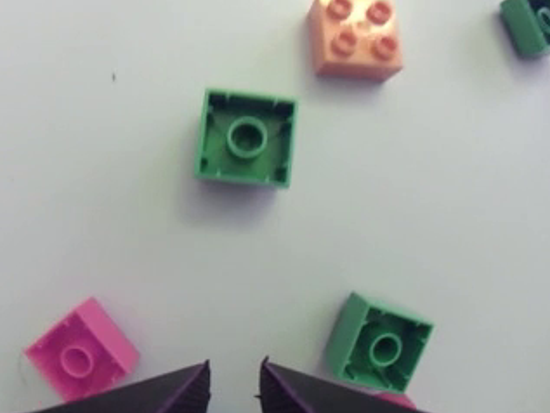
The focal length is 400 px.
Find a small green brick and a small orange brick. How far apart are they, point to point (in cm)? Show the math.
Small green brick: pixel (247, 122), depth ≈ 11.6 cm
Small orange brick: pixel (351, 19), depth ≈ 11.5 cm
Offset in the image plane ≈ 5.7 cm
Depth offset = 11.6 - 11.5 = 0.1 cm
Total distance = √(offset in the image plane² + depth offset²) = √(5.7² + 0.1²) = 5.7 cm
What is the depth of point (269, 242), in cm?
14.6
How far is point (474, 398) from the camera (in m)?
0.162
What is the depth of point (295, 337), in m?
0.152
